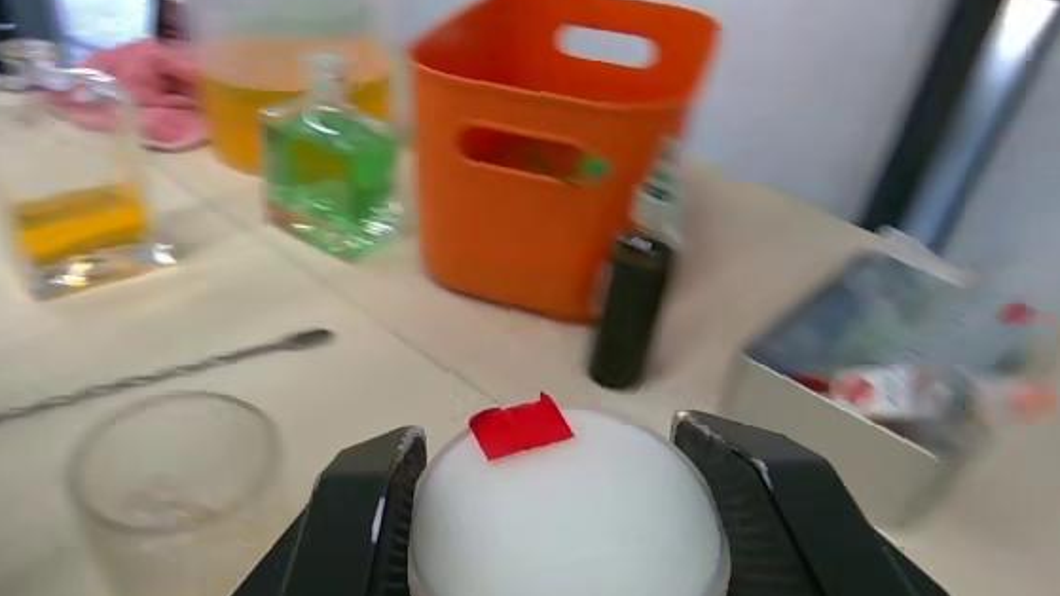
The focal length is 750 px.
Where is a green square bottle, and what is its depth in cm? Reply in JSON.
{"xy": [330, 156], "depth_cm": 48.6}
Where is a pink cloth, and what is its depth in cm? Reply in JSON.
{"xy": [158, 73], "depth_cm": 66.4}
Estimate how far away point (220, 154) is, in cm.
62.2
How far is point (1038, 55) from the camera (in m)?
0.624
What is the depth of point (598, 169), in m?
0.410
